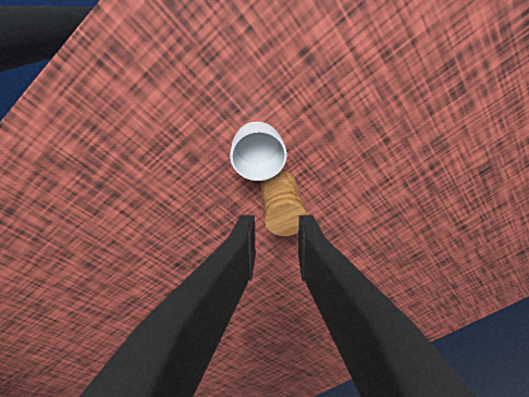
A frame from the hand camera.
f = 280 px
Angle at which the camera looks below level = 54 deg
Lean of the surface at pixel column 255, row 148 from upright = 90 deg
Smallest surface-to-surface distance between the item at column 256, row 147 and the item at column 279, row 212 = 0.013 meters
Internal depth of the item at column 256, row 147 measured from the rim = 0.026 meters
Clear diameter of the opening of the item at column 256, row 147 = 0.050 meters
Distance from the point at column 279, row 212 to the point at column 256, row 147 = 0.074 meters
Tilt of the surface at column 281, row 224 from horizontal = 0 deg
